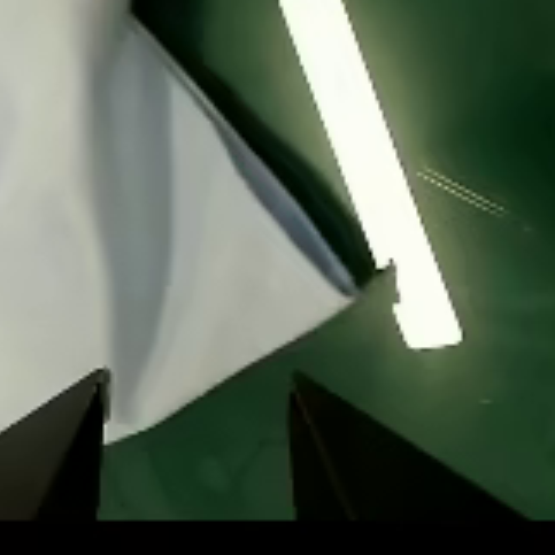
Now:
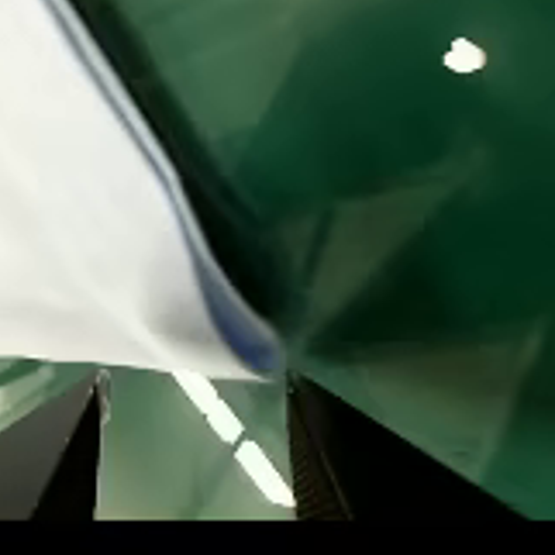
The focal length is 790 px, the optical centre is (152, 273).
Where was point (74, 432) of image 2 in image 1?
on the gripper
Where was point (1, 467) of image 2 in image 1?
on the gripper
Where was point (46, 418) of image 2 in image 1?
on the gripper
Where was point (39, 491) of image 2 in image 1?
on the gripper
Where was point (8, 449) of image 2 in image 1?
on the gripper
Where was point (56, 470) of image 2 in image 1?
on the gripper
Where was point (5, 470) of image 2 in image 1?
on the gripper
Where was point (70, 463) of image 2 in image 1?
on the gripper
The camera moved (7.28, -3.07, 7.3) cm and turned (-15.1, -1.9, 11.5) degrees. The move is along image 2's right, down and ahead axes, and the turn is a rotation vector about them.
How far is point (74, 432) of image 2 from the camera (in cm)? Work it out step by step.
In image 1: it moves with the camera, so can't triangulate
Estimated depth ~ 13.6 cm
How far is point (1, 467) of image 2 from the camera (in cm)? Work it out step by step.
In image 1: it moves with the camera, so can't triangulate
Estimated depth ~ 11.8 cm
